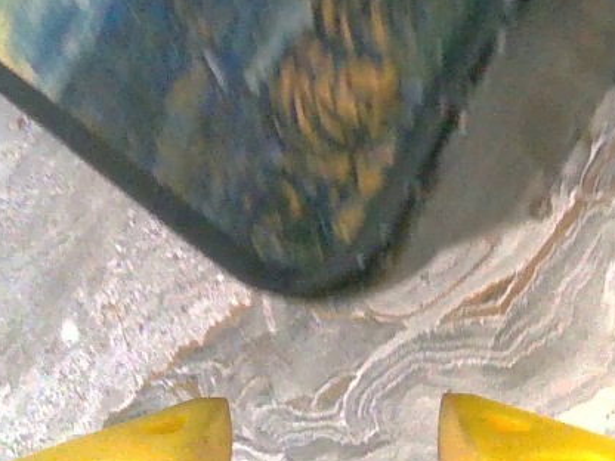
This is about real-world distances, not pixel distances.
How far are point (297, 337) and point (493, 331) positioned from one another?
0.183 feet

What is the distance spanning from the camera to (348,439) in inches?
6.34

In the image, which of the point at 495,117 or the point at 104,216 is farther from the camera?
the point at 104,216

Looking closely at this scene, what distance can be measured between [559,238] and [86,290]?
0.17 metres

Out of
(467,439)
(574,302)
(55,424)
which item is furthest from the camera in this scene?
(55,424)

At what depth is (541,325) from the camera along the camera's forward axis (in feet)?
0.43

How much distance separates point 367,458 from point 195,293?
0.07m

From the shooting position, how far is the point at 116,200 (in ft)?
0.67

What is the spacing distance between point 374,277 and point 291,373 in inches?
1.58

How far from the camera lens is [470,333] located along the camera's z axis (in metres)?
0.14

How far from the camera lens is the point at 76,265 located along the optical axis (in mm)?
219

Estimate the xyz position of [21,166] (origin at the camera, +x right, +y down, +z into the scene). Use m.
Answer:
(-0.114, -0.026, 0.233)

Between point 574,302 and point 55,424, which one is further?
point 55,424

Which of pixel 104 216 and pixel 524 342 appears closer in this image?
pixel 524 342

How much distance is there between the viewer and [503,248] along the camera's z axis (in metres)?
0.14

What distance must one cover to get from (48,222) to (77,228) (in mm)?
18

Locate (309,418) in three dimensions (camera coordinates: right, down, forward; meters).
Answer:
(0.001, 0.054, 0.168)

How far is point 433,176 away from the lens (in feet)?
0.47

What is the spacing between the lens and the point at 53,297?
227mm

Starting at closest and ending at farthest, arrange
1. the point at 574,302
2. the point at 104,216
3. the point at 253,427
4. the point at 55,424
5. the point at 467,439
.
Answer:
the point at 467,439 → the point at 574,302 → the point at 253,427 → the point at 104,216 → the point at 55,424

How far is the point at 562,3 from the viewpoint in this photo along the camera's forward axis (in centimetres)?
12.3

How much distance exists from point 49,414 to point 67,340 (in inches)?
1.35

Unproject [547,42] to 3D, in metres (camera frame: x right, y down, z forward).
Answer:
(0.053, -0.042, 0.126)
